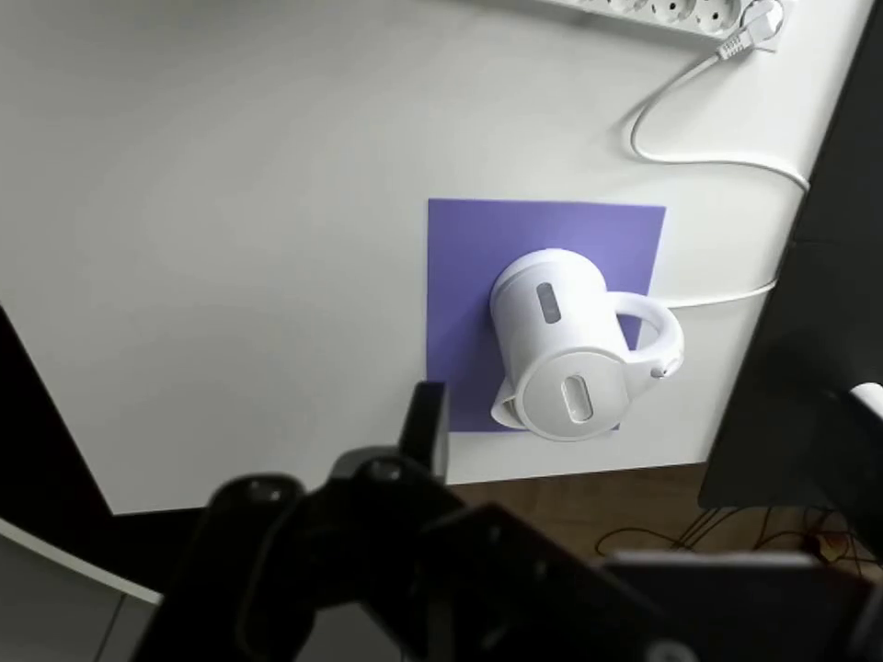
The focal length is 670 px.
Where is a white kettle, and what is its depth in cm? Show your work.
Location: (578, 375)
Edge pixels: (501, 345), (683, 344)
Apparent span = sqrt((683 - 501)**2 + (345 - 344)**2) = 182 px
True span ~ 19.2 cm
Distance from the camera = focal length * true span / apparent span = 670 * 19.2 / 182 = 70.7 cm
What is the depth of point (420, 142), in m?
0.672
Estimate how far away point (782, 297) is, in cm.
81.8
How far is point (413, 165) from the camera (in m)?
0.683
